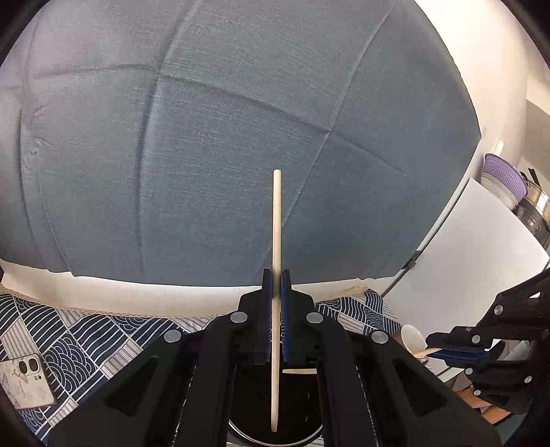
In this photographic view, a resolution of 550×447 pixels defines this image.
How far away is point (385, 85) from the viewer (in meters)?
0.220

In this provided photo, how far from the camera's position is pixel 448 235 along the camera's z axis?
579 mm

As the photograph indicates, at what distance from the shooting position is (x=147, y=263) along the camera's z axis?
272 millimetres

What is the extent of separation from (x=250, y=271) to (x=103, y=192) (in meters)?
0.263

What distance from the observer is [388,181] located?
33.9cm

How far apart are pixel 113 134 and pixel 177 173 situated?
86mm

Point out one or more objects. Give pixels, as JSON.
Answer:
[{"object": "black cup", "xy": [275, 437]}, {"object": "phone", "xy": [25, 382]}]

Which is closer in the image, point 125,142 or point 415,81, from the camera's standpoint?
point 125,142

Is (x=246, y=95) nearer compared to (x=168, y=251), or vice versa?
(x=246, y=95)

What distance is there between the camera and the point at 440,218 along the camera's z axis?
0.587 meters

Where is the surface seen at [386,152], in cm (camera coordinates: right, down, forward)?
(18.1, -11.6, 29.5)

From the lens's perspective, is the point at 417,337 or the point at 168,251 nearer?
the point at 168,251

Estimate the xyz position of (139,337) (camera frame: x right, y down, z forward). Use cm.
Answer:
(-19.3, 16.3, 22.7)

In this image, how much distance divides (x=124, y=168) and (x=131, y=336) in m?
0.229

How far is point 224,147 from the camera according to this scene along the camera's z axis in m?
0.210

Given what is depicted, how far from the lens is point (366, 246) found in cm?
45.3

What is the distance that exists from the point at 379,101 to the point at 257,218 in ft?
0.799

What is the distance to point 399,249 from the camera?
21.74 inches
